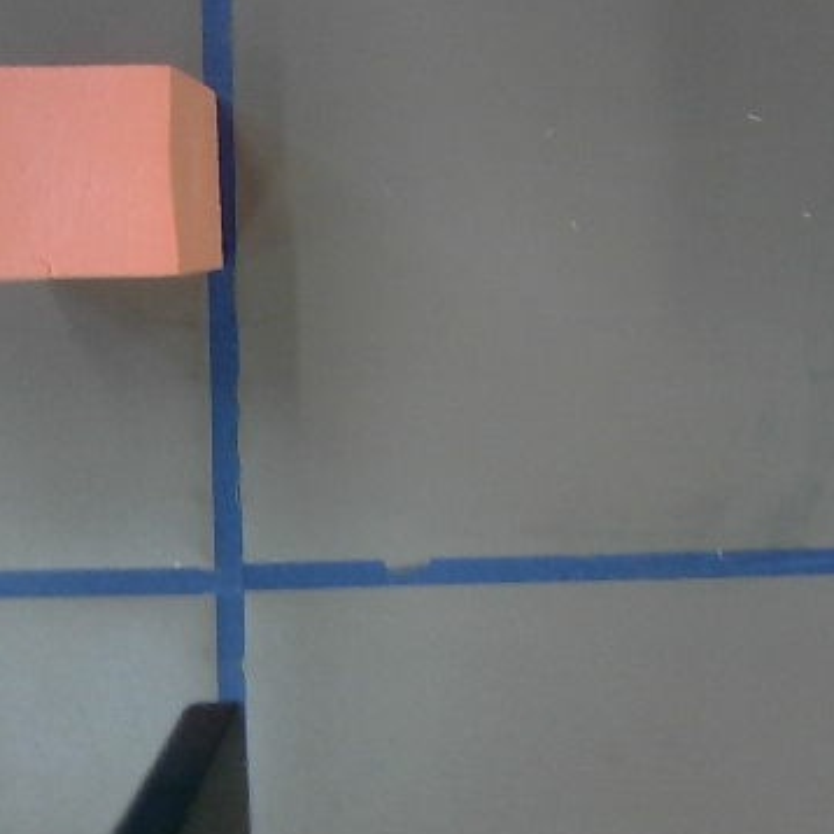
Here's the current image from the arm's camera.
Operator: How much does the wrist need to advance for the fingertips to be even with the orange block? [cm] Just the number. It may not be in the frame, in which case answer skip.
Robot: 15.4
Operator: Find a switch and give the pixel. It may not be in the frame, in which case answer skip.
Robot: skip
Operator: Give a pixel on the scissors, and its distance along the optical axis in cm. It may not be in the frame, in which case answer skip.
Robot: skip
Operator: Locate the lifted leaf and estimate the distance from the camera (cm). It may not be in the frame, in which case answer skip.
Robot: skip
